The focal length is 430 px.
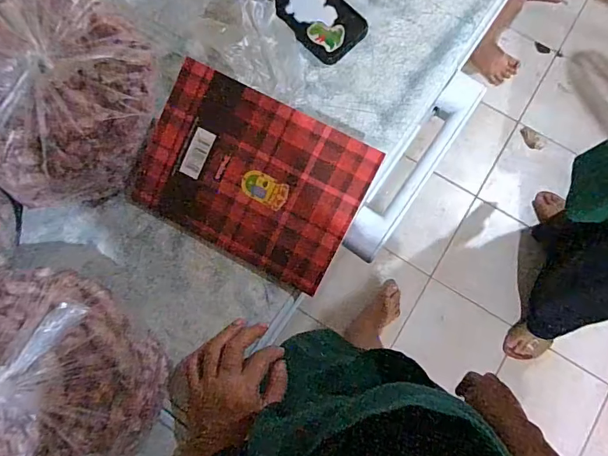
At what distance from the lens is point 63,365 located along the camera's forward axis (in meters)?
0.405

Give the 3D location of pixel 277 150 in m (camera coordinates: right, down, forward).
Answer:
(-0.028, -0.085, 0.471)

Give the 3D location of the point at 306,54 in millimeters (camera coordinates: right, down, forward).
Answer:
(3, -218, 540)

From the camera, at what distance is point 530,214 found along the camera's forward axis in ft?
4.420

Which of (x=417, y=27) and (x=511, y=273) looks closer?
(x=417, y=27)

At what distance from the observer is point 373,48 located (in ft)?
1.800

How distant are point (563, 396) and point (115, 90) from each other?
135.8 cm

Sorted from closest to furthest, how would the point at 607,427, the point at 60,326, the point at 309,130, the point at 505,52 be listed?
the point at 60,326 < the point at 309,130 < the point at 607,427 < the point at 505,52

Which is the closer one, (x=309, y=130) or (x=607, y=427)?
(x=309, y=130)

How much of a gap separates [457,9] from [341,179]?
0.993 feet

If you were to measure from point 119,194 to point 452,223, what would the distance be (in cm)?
108.0

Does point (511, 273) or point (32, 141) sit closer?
point (32, 141)

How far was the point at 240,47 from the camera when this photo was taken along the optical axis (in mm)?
496

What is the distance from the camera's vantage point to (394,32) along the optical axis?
0.555m

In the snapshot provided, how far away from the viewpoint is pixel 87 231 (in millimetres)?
516

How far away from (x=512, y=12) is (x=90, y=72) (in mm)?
1468

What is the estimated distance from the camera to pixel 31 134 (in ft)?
1.412

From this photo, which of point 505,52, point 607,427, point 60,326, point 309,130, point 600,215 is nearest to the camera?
point 60,326

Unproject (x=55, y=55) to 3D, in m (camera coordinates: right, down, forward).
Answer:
(-0.251, -0.175, 0.434)

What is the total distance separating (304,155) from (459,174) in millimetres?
1038

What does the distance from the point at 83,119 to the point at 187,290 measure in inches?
8.32

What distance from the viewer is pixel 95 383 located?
0.406 meters

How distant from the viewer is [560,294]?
1119 millimetres
